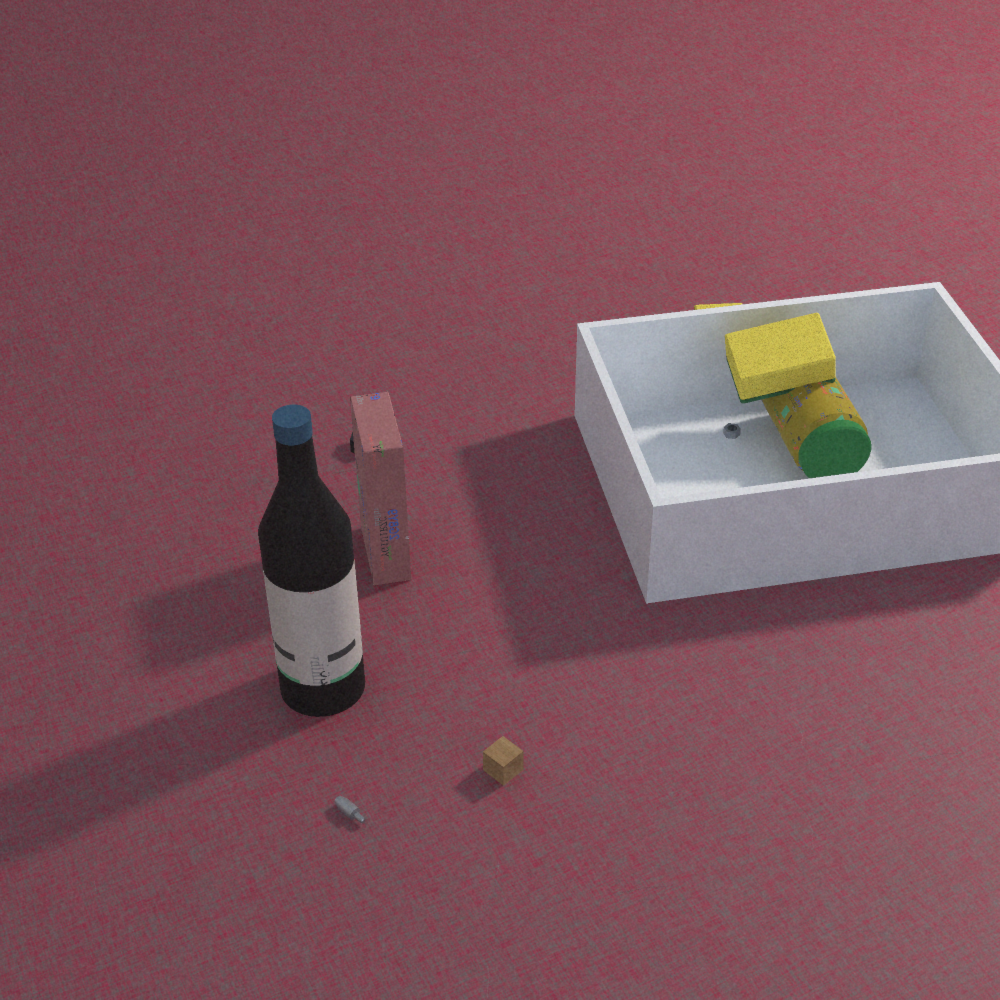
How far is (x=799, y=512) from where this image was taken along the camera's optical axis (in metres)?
1.44

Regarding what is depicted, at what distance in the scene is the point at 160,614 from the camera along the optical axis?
1.47m

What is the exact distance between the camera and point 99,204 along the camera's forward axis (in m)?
2.06

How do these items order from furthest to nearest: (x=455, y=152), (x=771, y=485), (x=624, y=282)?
(x=455, y=152)
(x=624, y=282)
(x=771, y=485)

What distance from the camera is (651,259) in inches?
76.53

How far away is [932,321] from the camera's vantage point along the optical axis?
1.68 metres

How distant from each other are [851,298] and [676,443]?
9.51 inches

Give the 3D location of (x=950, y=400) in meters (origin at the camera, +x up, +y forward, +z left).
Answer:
(0.106, 1.665, -0.481)

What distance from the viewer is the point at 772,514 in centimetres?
143.0

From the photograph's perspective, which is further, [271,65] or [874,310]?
[271,65]

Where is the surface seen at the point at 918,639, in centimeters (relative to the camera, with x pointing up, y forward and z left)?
(-12.8, 143.3, -38.5)

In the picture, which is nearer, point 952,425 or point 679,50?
point 952,425

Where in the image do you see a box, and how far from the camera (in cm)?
[381,487], 141.8 cm

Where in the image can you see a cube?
(503,760)

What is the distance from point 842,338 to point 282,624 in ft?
2.39

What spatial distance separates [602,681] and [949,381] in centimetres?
55.1

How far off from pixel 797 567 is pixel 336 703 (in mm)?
456

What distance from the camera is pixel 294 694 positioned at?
1356 millimetres

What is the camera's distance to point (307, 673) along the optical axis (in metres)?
1.33
